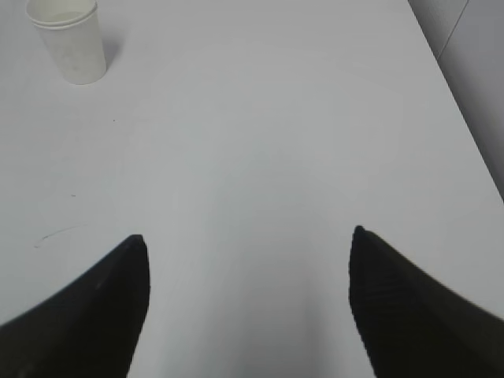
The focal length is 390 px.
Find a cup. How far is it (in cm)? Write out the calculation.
Pixel: (68, 39)
Edges: (44, 44), (100, 34)
Size in pixels = √((100 − 44)² + (44 − 34)²) = 57 px
Physical size ≈ 6.0 cm
Distance = focal length × physical size / size in pixels = 390 × 6.0 / 57 = 41.1 cm
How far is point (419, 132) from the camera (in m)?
0.45
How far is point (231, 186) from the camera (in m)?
0.39
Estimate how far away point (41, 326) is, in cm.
7.2
